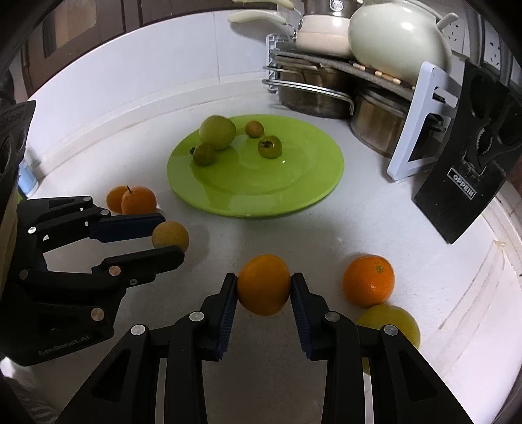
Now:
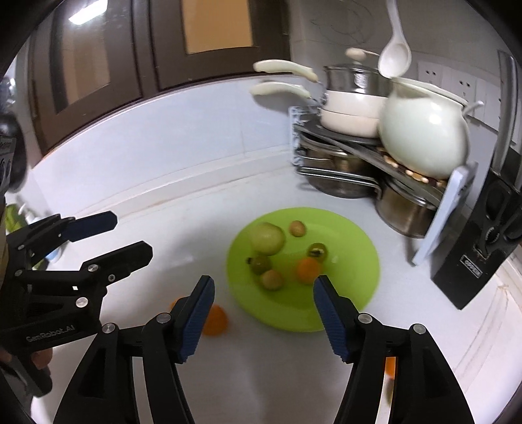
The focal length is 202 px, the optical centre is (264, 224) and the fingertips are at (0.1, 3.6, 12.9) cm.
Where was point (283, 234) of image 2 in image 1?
[234, 128]
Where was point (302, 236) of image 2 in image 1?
[258, 137]
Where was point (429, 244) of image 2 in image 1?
[405, 146]
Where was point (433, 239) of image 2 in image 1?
[409, 140]
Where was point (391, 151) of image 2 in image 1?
[360, 56]
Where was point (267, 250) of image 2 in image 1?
[213, 140]
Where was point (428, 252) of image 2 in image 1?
[405, 158]
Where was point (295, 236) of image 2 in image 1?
[250, 136]
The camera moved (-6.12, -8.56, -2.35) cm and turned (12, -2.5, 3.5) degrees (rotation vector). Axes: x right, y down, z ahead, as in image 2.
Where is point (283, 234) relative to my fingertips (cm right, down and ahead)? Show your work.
In image 1: (234, 128)
Lens distortion: too large to triangulate
Depth ≈ 28.2 cm
Right of the camera = (x − centre x) × depth / focal length = (283 − 264) × 28.2 / 202 = 2.7 cm
Down from the camera = (y − centre y) × depth / focal length = (234 − 224) × 28.2 / 202 = 1.4 cm
Offset = (right, down, depth) − fingertips = (2.7, 1.4, 28.2) − (0.1, 3.6, 12.9) = (2.6, -2.2, 15.3) cm
Is that point where the fingertips would close? no
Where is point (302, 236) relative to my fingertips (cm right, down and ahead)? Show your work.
In image 1: (258, 137)
Lens distortion: too large to triangulate
Depth ≈ 32.1 cm
Right of the camera = (x − centre x) × depth / focal length = (302 − 264) × 32.1 / 202 = 6.0 cm
Down from the camera = (y − centre y) × depth / focal length = (236 − 224) × 32.1 / 202 = 1.9 cm
Offset = (right, down, depth) − fingertips = (6.0, 1.9, 32.1) − (0.1, 3.6, 12.9) = (5.9, -1.7, 19.2) cm
Is that point where the fingertips would close? no
